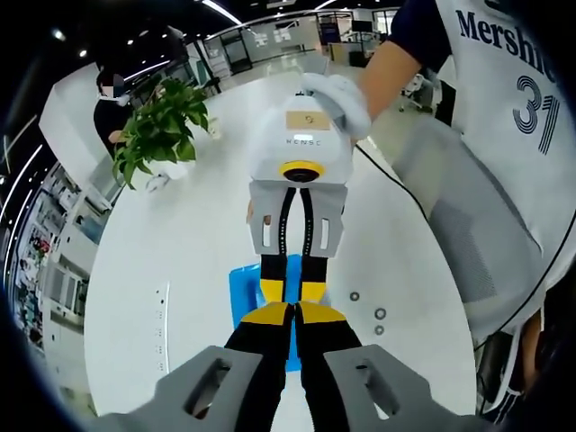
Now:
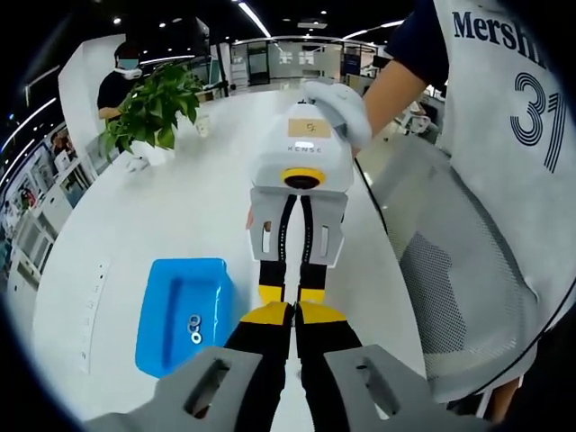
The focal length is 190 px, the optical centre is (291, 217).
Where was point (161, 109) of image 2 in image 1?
[177, 125]
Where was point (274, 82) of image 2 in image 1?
[256, 66]
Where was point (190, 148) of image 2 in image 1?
[208, 153]
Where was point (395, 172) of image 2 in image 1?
[414, 148]
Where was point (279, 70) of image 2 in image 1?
[258, 53]
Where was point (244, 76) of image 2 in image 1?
[225, 67]
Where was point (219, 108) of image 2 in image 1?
[217, 106]
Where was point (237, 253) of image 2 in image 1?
[299, 246]
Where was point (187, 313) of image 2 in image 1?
hidden
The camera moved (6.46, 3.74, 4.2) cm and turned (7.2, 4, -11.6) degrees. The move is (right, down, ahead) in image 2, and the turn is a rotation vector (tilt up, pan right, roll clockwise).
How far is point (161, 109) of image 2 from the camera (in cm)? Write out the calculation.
In image 1: (177, 125)
Lens distortion: too large to triangulate
Depth by eye: about 34.9 cm
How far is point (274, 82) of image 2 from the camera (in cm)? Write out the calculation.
In image 1: (256, 66)
Lens distortion: too large to triangulate
Depth by eye: about 534.6 cm
